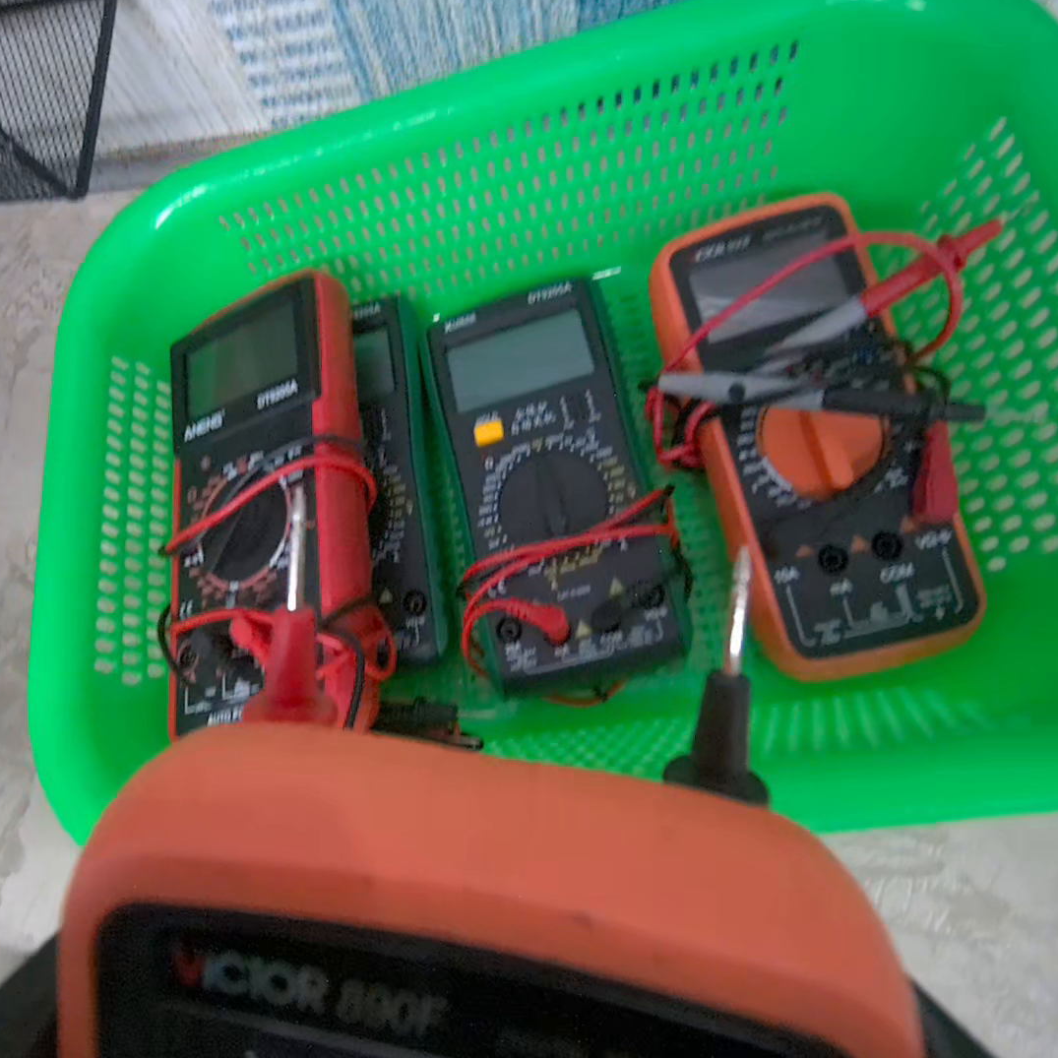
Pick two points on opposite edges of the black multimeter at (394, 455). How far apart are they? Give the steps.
Real size ~ 16.4 cm
Endpoints: (380, 300), (415, 665)
Apparent size = sqrt((415 - 380)**2 + (665 - 300)**2) = 367 px
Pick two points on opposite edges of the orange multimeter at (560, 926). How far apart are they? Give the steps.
Real size ~ 7.2 cm
Endpoints: (64, 926), (883, 926)
Apparent size = 883 - 64 = 819 px
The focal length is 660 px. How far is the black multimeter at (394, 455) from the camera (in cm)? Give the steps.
Distance = focal length * real size / apparent size = 660 * 16.4 / 367 = 29.5 cm
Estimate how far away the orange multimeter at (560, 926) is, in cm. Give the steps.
Distance = focal length * real size / apparent size = 660 * 7.2 / 819 = 5.8 cm
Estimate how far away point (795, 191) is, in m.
0.297
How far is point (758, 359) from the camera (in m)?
0.249
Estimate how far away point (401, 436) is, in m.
0.303
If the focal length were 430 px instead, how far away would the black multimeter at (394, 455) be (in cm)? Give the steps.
Distance = focal length * real size / apparent size = 430 * 16.4 / 367 = 19.2 cm
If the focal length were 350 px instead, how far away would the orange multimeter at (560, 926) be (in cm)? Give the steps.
Distance = focal length * real size / apparent size = 350 * 7.2 / 819 = 3.1 cm
